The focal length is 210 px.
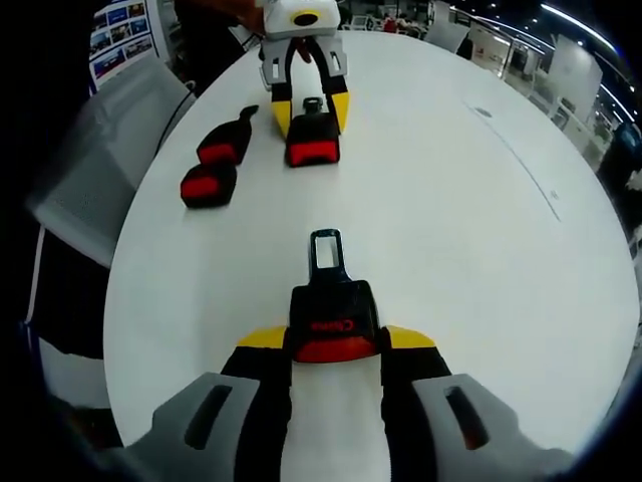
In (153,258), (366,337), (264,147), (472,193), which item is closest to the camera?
(366,337)

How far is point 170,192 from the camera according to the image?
199 millimetres

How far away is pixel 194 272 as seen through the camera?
148 millimetres

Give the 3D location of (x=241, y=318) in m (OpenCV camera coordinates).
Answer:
(-0.060, 0.058, 0.131)

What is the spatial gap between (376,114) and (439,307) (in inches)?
9.84

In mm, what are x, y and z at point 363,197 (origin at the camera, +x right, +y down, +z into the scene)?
(31, -33, 179)

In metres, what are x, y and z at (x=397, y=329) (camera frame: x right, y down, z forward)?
(0.037, 0.050, 0.100)

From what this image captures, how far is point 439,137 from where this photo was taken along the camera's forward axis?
22.8cm

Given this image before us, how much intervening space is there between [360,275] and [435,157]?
0.166 metres

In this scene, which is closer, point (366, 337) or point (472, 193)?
point (366, 337)

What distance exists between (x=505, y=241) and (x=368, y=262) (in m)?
0.142

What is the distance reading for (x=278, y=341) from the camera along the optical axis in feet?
0.279

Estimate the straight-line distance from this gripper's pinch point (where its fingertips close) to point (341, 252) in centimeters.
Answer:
5.6

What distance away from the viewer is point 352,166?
199 mm

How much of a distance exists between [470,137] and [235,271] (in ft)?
1.119

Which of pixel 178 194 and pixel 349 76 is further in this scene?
pixel 349 76

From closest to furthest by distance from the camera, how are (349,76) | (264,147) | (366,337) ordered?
(366,337) < (264,147) < (349,76)

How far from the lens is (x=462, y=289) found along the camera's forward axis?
5.24 inches

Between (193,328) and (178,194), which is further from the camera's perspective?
(178,194)

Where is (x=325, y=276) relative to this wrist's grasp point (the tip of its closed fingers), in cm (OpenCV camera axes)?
(-0.5, -3.6, 0.6)

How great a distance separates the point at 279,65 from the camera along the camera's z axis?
17.2cm

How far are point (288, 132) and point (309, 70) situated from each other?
1.096ft

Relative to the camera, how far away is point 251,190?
7.44 inches

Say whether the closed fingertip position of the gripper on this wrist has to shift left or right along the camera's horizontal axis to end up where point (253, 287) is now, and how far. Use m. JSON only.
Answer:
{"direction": "left", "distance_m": 0.057}

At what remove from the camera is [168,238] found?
0.166 meters

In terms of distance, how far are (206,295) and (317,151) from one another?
0.156 m

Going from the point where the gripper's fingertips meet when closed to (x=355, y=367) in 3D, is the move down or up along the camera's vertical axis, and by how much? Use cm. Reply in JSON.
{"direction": "down", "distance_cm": 2.0}
